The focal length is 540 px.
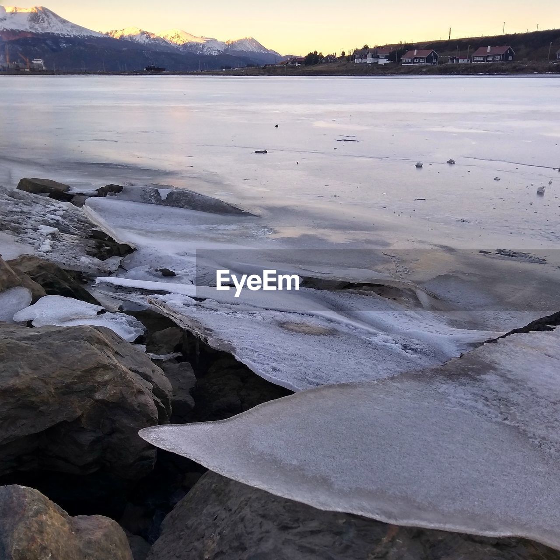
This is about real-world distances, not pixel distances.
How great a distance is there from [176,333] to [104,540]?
5.80 feet

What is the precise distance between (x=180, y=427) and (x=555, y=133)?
575 inches

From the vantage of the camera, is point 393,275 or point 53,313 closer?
point 53,313

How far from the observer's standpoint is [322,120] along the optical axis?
18.3 meters

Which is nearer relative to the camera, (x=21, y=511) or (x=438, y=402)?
(x=21, y=511)

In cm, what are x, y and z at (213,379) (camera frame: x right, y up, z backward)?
(-37, -55, -300)

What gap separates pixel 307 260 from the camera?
515cm

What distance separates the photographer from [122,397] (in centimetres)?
228

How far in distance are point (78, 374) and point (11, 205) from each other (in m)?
3.97

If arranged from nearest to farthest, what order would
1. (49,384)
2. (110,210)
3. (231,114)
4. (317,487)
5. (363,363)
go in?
(317,487), (49,384), (363,363), (110,210), (231,114)

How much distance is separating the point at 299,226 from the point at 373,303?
2.36 metres

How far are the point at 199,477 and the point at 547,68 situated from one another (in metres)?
74.6

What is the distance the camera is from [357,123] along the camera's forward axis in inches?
682

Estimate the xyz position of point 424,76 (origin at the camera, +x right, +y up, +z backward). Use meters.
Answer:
(18.86, 26.57, -70.44)

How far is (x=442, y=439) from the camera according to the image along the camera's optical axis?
6.82 ft

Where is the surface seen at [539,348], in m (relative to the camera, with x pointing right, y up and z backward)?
(1.34, -0.35, -2.78)

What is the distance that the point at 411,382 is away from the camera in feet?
8.43

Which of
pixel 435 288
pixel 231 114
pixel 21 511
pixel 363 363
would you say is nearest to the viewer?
pixel 21 511

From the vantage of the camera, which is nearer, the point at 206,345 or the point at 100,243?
the point at 206,345

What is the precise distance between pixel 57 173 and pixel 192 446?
812 centimetres

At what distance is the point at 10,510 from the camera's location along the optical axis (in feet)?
4.83

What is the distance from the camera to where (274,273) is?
4715 millimetres

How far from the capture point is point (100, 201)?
6824 mm
